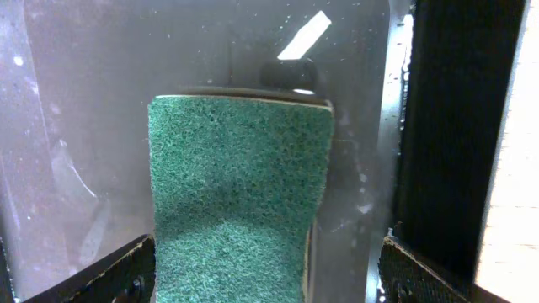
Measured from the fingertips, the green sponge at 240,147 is 39 millimeters away.
